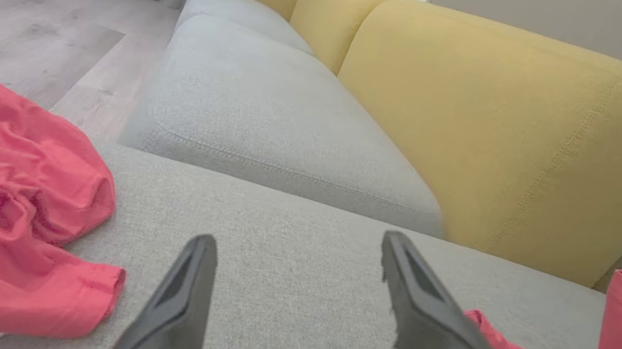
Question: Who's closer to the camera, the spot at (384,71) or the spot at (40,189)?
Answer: The spot at (40,189).

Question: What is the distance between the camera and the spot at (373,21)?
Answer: 58.4 inches.

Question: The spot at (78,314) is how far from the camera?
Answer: 7.9 inches.

